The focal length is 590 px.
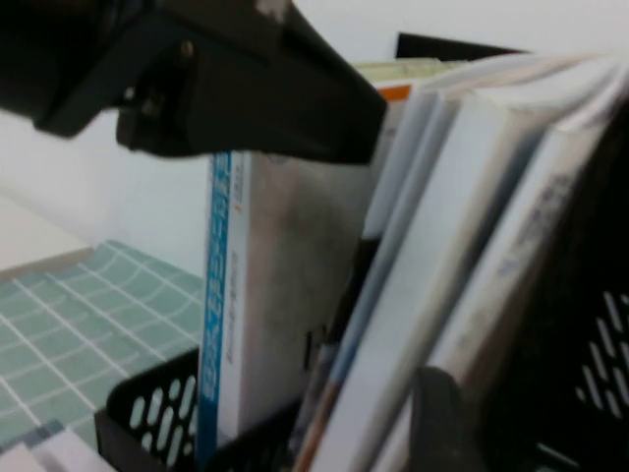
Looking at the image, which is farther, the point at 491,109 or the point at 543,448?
the point at 543,448

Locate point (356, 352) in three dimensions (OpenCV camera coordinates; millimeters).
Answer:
(17, 37, 201)

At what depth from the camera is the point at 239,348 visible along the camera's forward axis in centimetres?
28.8

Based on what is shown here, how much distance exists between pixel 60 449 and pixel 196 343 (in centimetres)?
24.0

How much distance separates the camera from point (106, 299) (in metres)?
0.638

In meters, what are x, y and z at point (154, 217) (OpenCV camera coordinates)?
(-0.182, -0.030, 0.714)

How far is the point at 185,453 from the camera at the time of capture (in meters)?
0.387

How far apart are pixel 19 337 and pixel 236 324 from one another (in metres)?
0.366

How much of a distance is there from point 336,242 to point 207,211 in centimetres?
6.7

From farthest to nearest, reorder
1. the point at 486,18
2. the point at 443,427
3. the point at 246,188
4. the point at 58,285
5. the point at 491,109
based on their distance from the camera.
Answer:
the point at 58,285 > the point at 486,18 > the point at 246,188 > the point at 491,109 > the point at 443,427

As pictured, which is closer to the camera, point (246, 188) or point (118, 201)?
point (246, 188)

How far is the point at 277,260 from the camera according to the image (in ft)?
0.922

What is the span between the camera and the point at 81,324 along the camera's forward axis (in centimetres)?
59.0

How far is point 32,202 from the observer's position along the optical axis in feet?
2.920

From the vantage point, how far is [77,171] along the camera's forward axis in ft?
2.607

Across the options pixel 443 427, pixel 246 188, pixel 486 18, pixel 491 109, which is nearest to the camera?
pixel 443 427

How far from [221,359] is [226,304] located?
0.109 ft

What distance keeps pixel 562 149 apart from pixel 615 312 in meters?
0.261

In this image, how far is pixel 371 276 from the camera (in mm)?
195

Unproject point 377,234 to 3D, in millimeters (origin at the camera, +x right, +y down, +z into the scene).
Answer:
(23, -3, 195)

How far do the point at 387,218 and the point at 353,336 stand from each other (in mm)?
43

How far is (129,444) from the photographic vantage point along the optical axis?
1.025ft

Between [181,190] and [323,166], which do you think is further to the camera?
[181,190]
